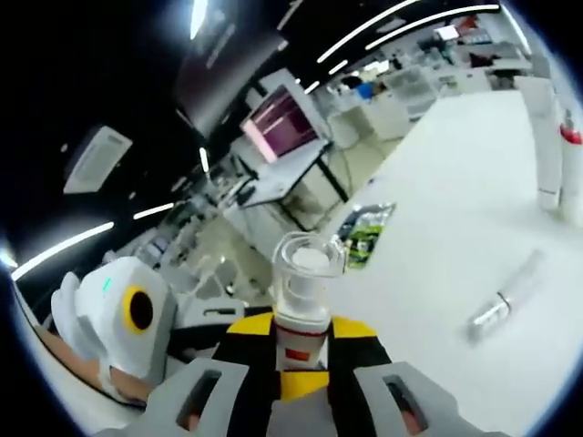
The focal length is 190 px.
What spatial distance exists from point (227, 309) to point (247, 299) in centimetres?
173.1

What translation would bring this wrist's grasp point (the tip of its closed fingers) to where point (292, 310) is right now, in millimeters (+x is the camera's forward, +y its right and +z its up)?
(-47, -16, 18)

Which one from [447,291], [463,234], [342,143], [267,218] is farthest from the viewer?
[342,143]

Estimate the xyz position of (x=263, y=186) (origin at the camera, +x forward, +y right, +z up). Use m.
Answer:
(0.636, -0.135, 0.141)

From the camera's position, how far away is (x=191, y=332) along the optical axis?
0.11 meters

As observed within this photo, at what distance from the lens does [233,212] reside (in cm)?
163.7

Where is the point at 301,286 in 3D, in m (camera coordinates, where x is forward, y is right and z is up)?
(0.075, -0.001, -0.023)

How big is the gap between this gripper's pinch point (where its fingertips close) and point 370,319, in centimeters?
13.4

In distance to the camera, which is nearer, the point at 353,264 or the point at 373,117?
the point at 353,264

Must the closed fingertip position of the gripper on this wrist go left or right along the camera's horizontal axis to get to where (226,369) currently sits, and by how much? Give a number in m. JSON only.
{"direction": "left", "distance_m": 0.037}

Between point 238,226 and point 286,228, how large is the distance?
448 millimetres

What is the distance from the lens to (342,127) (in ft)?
9.74

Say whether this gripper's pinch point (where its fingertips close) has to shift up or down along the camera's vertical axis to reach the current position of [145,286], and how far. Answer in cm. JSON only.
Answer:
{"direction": "up", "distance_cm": 2.0}

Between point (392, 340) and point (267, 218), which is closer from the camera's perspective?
point (392, 340)

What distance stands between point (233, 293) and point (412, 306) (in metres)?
1.92

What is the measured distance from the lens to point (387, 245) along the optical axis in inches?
11.63

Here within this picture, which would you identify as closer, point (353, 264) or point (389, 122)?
point (353, 264)

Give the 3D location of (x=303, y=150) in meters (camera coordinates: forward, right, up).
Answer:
(0.589, 0.001, 0.249)

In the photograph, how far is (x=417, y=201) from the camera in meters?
0.32

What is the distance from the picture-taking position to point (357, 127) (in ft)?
9.69

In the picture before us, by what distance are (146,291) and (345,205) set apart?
0.45 m

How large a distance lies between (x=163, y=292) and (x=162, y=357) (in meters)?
0.05

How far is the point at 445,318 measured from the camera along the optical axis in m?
0.15

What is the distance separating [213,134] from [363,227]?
2.310 ft

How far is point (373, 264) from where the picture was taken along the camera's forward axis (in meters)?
0.29

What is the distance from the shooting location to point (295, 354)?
95 mm

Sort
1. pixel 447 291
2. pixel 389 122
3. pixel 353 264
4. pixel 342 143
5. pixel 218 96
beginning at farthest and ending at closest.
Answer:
pixel 342 143, pixel 389 122, pixel 218 96, pixel 353 264, pixel 447 291
